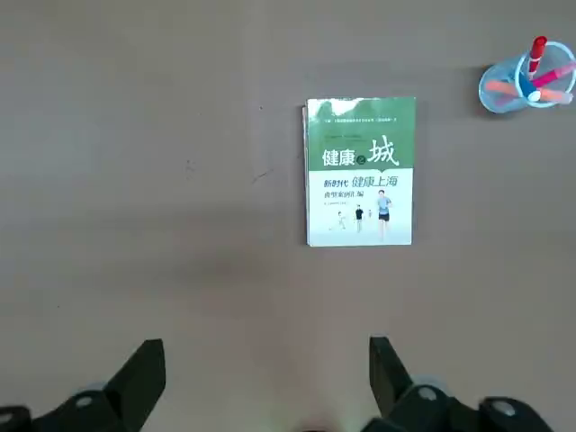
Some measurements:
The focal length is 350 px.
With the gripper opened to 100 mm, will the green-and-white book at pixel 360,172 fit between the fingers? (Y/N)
N

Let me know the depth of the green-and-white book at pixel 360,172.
57.1 cm

